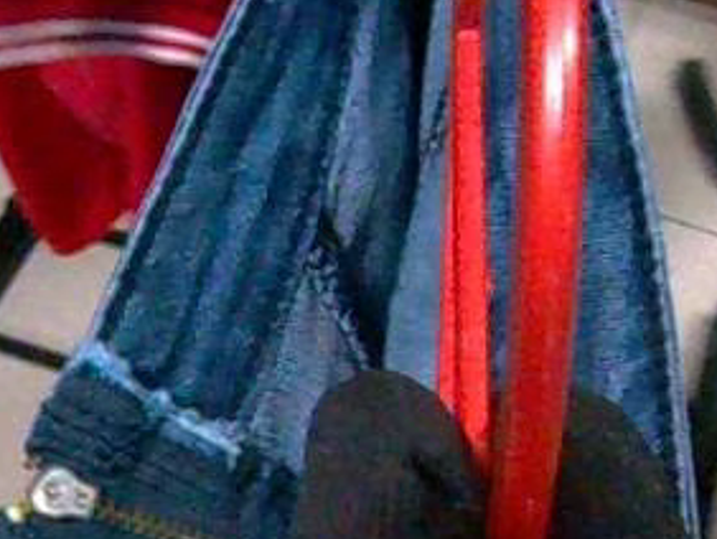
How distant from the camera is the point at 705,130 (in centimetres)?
105.2

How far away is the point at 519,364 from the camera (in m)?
0.064

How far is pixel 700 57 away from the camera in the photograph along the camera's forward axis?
113.7 centimetres

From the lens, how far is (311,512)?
0.068m

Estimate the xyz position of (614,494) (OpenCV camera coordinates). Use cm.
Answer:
(1.7, 1.5, 6.8)

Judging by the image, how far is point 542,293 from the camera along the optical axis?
62 millimetres

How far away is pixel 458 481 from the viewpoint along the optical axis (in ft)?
0.229

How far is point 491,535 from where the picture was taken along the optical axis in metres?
0.067

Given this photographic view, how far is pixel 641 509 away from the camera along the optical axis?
0.220 ft
